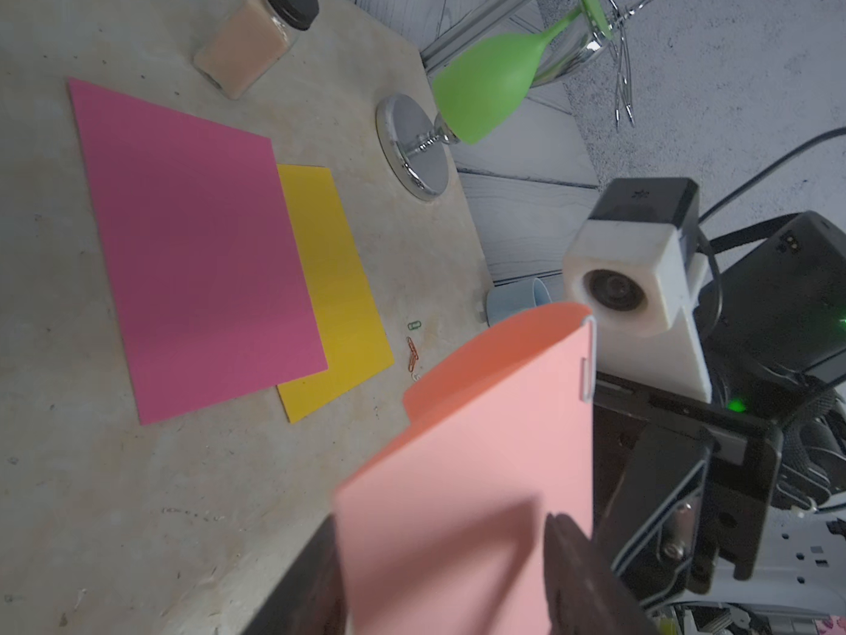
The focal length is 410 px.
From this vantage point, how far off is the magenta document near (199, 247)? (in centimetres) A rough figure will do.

The camera is 29 centimetres from the magenta document near (199, 247).

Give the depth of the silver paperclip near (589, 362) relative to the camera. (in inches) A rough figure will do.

Approximately 4 inches.

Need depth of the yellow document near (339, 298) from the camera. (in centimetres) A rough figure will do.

Estimated at 40 centimetres.

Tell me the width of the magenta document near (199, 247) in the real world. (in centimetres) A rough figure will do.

About 14 centimetres, judging by the image.

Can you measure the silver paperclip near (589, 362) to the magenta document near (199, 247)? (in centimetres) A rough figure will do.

About 29 centimetres apart.

